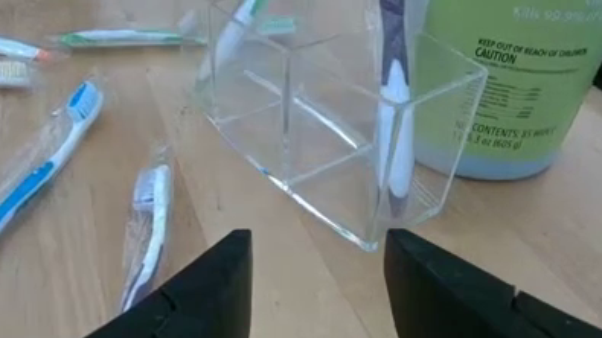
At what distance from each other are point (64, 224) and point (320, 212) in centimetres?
12.4

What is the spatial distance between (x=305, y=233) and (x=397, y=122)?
0.224 feet

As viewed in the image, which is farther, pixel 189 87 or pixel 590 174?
pixel 189 87

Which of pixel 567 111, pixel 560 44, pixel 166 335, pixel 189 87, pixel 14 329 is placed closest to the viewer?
pixel 166 335

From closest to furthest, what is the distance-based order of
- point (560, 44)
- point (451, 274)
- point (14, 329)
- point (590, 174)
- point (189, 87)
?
point (451, 274)
point (14, 329)
point (560, 44)
point (590, 174)
point (189, 87)

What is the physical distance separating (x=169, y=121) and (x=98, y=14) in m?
0.188

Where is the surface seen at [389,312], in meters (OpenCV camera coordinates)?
(0.036, 0.059, 0.204)

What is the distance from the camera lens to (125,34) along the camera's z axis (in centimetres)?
37.4

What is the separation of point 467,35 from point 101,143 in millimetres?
204

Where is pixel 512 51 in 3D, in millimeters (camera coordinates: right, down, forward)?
(97, -54, 231)

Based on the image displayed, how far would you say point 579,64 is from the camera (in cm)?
23.1

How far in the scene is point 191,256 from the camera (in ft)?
0.718

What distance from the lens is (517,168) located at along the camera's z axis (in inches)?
10.51

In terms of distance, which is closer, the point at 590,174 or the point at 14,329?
the point at 14,329

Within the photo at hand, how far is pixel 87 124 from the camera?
11.06 inches

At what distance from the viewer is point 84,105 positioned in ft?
0.921

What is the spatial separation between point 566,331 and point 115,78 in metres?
0.329

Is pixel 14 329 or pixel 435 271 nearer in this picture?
pixel 435 271

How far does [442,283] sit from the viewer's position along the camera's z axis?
8.0 cm

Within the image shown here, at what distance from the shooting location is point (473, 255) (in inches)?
9.14

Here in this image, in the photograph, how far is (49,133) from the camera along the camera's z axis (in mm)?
283

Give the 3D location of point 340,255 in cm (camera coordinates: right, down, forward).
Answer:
(1.8, 3.9, 22.6)
